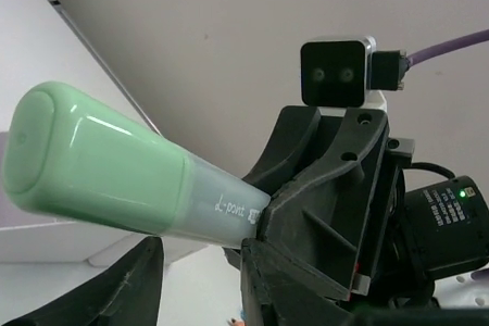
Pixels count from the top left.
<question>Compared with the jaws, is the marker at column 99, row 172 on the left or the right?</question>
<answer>left</answer>
